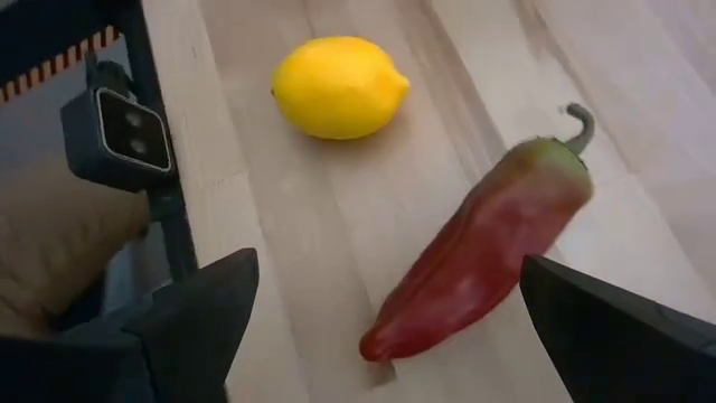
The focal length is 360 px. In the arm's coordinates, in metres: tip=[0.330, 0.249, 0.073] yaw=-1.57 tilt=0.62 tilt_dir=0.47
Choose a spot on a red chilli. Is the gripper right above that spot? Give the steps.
Red chilli: pixel (481, 252)
Where the gripper would land: (422, 266)
Gap right in the picture ≈ 0.026 m
Gap up in the picture ≈ 0.006 m
Picture right, in the arm's axes = (cos(yaw), sin(yaw)) = (cos(-1.57), sin(-1.57)) = (0.001, -1.000)
Picture up, in the arm's axes = (-sin(yaw), cos(yaw)) = (1.000, 0.001)
Move = gap right × picture right + gap up × picture up = 0.026 × (0.001, -1.000) + 0.006 × (1.000, 0.001) = (0.006, -0.026) m
New position = tip + move = (0.330, 0.249) + (0.006, -0.026) = (0.336, 0.223) m
Length of the move = √(0.006² + (-0.026)²) = 0.027 m
Lined up (within 0.02 m)? 0.027 ≥ 0.02, so no
